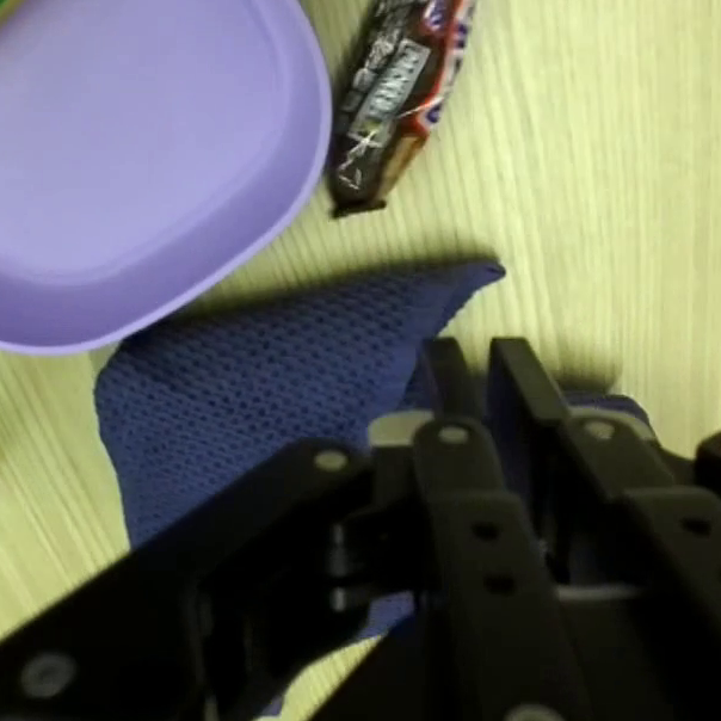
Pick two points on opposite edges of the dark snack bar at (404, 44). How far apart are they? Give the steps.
Real size ≈ 3.6 cm
Endpoints: (361, 29), (462, 65)
Apparent size = √((462 − 361)² + (65 − 29)²) = 107 px
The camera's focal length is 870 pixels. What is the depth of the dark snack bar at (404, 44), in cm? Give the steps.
Distance from the camera = focal length × real size ÷ apparent size = 870 × 3.6 ÷ 107 = 29.3 cm
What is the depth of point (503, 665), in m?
0.08
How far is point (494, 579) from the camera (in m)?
0.09
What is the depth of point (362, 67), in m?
0.30
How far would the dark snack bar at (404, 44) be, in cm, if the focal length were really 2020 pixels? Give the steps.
Distance from the camera = focal length × real size ÷ apparent size = 2020 × 3.6 ÷ 107 = 68.0 cm
